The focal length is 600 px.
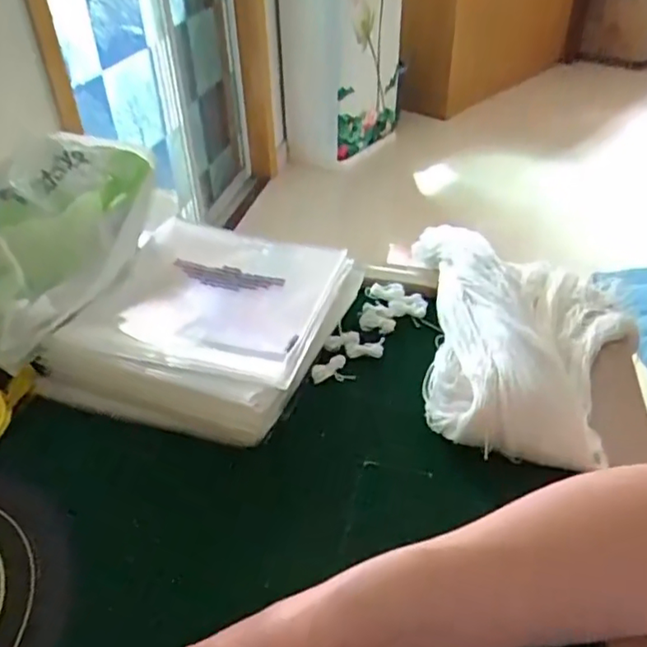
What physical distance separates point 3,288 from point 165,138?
5.696ft

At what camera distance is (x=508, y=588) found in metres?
0.300

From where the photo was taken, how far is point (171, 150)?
2246 mm

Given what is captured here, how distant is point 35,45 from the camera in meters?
1.200

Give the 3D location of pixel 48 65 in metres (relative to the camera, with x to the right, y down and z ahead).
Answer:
(-0.570, -0.534, 1.242)

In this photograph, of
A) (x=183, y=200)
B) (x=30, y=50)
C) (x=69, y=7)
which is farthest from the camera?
(x=183, y=200)

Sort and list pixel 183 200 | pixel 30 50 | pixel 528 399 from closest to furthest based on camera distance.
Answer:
pixel 528 399
pixel 30 50
pixel 183 200

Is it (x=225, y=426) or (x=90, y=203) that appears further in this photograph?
(x=90, y=203)

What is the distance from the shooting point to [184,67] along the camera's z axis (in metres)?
2.231

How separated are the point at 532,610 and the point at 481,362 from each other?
19.7 cm

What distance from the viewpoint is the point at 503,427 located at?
16.95 inches

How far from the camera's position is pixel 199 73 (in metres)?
2.451

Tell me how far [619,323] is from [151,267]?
446 millimetres

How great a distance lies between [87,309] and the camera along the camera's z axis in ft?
1.762

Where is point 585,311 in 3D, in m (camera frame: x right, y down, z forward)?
(0.241, -0.011, 0.552)

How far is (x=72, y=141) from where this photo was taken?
0.612m

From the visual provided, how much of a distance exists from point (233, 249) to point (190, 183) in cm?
193.4

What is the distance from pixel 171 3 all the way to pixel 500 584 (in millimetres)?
2196

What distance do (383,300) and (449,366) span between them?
5.79 inches

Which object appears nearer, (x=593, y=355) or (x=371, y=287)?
(x=593, y=355)

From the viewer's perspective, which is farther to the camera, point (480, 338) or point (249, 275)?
point (249, 275)

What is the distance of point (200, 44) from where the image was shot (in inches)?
94.54

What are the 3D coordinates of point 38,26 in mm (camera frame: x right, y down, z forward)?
(-567, -589, 1192)
